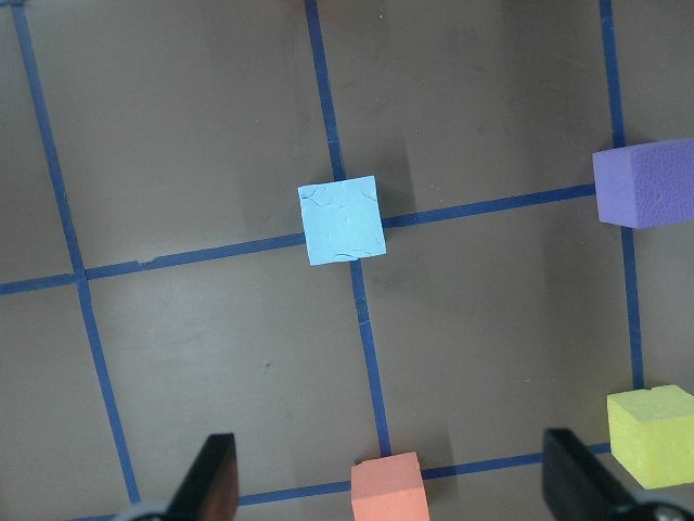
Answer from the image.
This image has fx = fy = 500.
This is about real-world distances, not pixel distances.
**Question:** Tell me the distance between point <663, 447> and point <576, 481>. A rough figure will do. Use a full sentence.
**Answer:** The real-world distance between point <663, 447> and point <576, 481> is approximately 0.36 m.

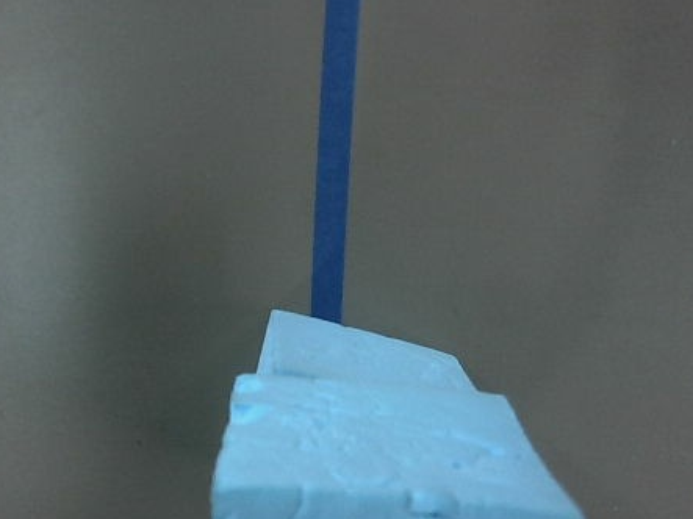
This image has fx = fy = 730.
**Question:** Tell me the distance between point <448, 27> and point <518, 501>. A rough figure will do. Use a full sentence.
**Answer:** The real-world distance between point <448, 27> and point <518, 501> is approximately 0.15 m.

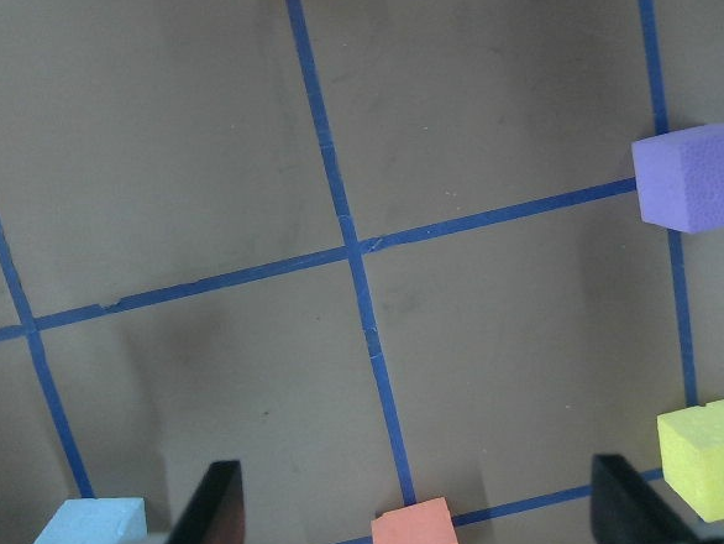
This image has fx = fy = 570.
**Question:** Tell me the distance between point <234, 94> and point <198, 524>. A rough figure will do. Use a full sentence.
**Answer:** The real-world distance between point <234, 94> and point <198, 524> is approximately 0.34 m.

